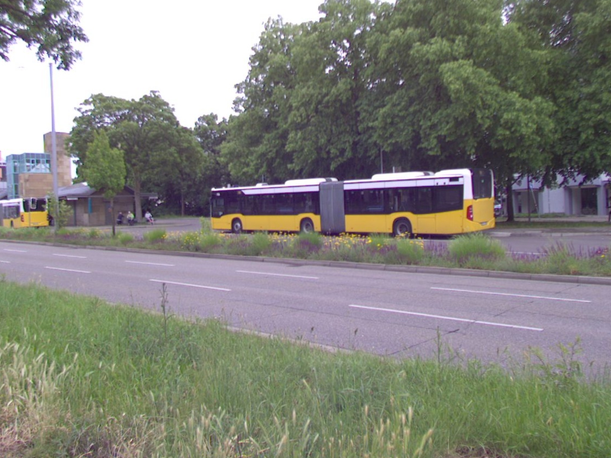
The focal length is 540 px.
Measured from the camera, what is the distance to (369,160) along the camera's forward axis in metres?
32.9

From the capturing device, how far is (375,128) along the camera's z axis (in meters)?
31.4

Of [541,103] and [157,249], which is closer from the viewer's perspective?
[157,249]

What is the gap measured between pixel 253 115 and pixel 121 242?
15.6m

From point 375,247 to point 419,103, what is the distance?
13.0 meters

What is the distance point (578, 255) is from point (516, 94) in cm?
1383

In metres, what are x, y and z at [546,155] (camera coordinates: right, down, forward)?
(11.61, -3.48, 27.04)

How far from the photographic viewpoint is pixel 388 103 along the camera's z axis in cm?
2870

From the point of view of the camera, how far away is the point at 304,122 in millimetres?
31755

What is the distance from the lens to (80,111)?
49.6 metres

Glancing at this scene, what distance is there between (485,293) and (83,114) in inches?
1882

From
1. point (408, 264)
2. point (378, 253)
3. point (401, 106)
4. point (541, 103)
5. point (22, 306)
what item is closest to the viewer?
point (22, 306)

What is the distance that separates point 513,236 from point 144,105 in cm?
3956

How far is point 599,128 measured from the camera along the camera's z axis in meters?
26.3

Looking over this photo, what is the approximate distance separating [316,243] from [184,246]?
6590mm

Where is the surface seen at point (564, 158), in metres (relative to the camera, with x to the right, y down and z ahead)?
(12.58, -3.37, 27.31)

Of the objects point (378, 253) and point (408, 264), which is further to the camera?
point (378, 253)

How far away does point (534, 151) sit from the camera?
1030 inches

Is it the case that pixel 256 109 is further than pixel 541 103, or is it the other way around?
pixel 256 109

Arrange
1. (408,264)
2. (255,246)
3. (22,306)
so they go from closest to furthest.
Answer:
(22,306) → (408,264) → (255,246)

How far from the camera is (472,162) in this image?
29337 millimetres

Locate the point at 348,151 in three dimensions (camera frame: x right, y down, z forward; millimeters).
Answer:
(2459, -4389, 31918)

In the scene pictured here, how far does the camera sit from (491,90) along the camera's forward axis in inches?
984
